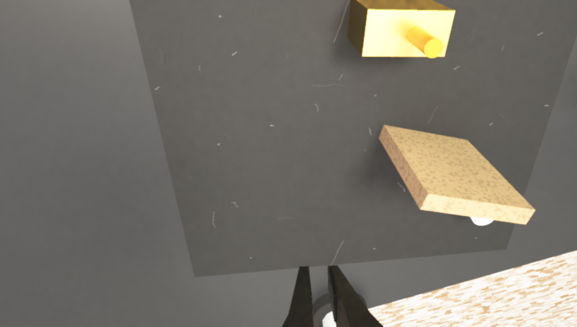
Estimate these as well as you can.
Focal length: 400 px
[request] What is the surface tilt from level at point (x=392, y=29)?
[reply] 0 deg
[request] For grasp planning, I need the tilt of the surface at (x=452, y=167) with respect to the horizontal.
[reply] 90 deg
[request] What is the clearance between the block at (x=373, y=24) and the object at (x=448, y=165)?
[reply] 10 centimetres
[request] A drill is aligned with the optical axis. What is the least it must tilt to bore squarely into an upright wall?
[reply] 58 deg
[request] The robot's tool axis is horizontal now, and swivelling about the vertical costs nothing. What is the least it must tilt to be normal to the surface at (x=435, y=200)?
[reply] 90 deg
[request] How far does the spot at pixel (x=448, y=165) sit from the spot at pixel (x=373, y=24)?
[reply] 17 centimetres
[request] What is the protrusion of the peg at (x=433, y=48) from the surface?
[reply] 4 centimetres
